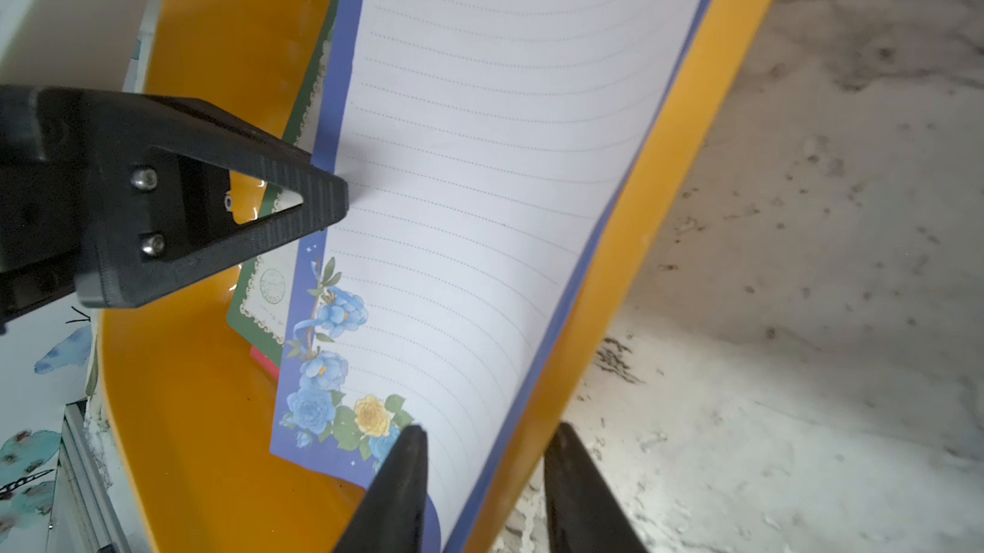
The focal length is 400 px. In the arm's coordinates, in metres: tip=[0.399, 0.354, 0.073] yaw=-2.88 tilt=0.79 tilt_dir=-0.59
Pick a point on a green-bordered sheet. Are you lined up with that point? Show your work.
Green-bordered sheet: at (264, 292)
Spot straight below the gripper: (574, 383)
Offset right in the image ≈ -0.179 m
Offset up in the image ≈ 0.025 m
Image right, in the arm's axes = (cos(yaw), sin(yaw)) = (cos(-2.88), sin(-2.88)) = (-0.966, -0.259)
Image up, in the arm's axes = (-sin(yaw), cos(yaw)) = (0.259, -0.966)
Move = offset right × image right + offset up × image up = -0.179 × (-0.966, -0.259) + 0.025 × (0.259, -0.966) = (0.179, 0.022) m
New position = tip + move = (0.399, 0.354) + (0.179, 0.022) = (0.578, 0.376) m
Distance to move = √(0.179² + 0.022²) = 0.180 m
Lined up (within 0.02 m)? 0.180 ≥ 0.02, so no
